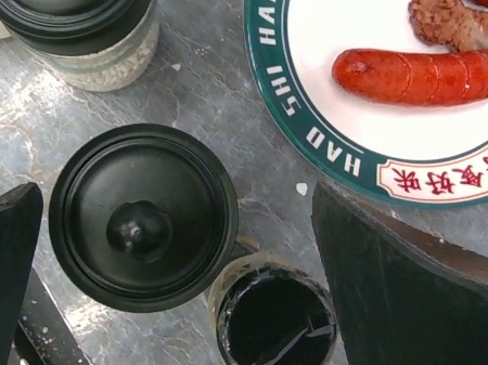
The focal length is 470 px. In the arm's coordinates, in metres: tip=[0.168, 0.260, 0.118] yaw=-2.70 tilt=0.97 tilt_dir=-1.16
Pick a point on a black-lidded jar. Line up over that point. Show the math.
Black-lidded jar: pixel (140, 218)
Where the gripper would land: (176, 191)
Gap right in the picture ~ -0.009 m
Gap up in the picture ~ -0.006 m
Picture right, in the arm's axes = (cos(yaw), sin(yaw)) = (cos(-2.70), sin(-2.70)) = (-0.904, -0.427)
Picture up, in the arm's axes = (-sin(yaw), cos(yaw)) = (0.427, -0.904)
Move = gap right * picture right + gap up * picture up = -0.009 * (-0.904, -0.427) + (-0.006) * (0.427, -0.904) = (0.006, 0.009) m
New position = tip + move = (0.168, 0.260) + (0.006, 0.009) = (0.174, 0.269) m
Length of the move = sqrt(0.006**2 + 0.009**2) = 0.011 m
Already lined up (within 0.02 m)? 0.011 < 0.02, so yes
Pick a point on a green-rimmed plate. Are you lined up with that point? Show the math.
Green-rimmed plate: pixel (373, 39)
Where the gripper would land: (176, 191)
Gap right in the picture ~ 0.116 m
Gap up in the picture ~ 0.082 m
Picture right, in the arm's axes = (cos(yaw), sin(yaw)) = (cos(-2.70), sin(-2.70)) = (-0.904, -0.427)
Picture up, in the arm's axes = (-sin(yaw), cos(yaw)) = (0.427, -0.904)
Move = gap right * picture right + gap up * picture up = 0.116 * (-0.904, -0.427) + 0.082 * (0.427, -0.904) = (-0.070, -0.124) m
New position = tip + move = (0.168, 0.260) + (-0.070, -0.124) = (0.098, 0.136) m
Length of the move = sqrt((-0.070)**2 + (-0.124)**2) = 0.142 m
Lined up (within 0.02 m)? 0.142 >= 0.02, so no
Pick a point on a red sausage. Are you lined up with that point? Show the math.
Red sausage: pixel (421, 74)
Where the gripper would land: (176, 191)
Gap right in the picture ~ 0.128 m
Gap up in the picture ~ 0.057 m
Picture right, in the arm's axes = (cos(yaw), sin(yaw)) = (cos(-2.70), sin(-2.70)) = (-0.904, -0.427)
Picture up, in the arm's axes = (-sin(yaw), cos(yaw)) = (0.427, -0.904)
Move = gap right * picture right + gap up * picture up = 0.128 * (-0.904, -0.427) + 0.057 * (0.427, -0.904) = (-0.091, -0.106) m
New position = tip + move = (0.168, 0.260) + (-0.091, -0.106) = (0.077, 0.154) m
Length of the move = sqrt((-0.091)**2 + (-0.106)**2) = 0.140 m
Lined up (within 0.02 m)? 0.140 >= 0.02, so no
